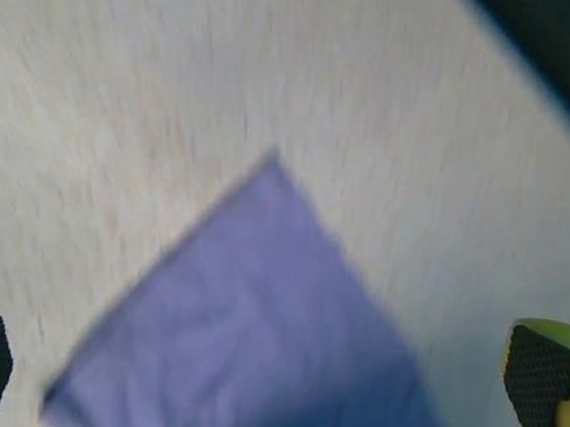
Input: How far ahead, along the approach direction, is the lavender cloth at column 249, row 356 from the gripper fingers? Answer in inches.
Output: 5.9 in
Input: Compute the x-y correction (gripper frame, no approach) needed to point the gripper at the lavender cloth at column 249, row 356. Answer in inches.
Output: 0.1 in left / 6.9 in down
